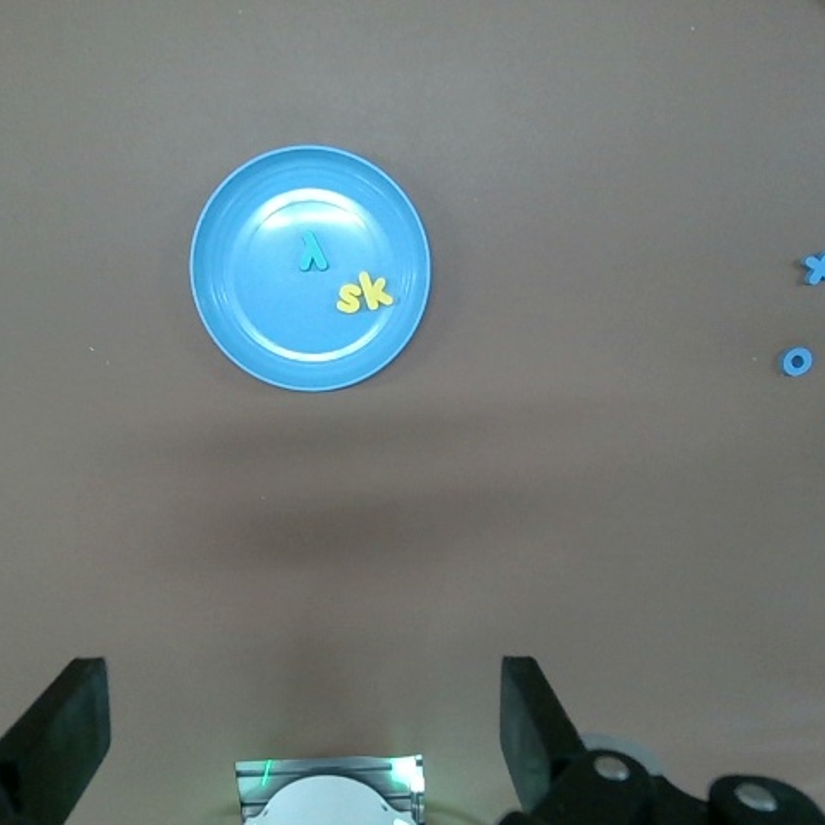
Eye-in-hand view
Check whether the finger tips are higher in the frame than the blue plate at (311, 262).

No.

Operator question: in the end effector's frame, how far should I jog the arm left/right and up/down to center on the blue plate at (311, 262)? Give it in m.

You'd move 0.022 metres left and 0.159 metres up.

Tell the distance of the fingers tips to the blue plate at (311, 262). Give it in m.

It's 0.440 metres.

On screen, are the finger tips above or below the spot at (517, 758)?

The finger tips appear above the spot at (517, 758) in the photo.

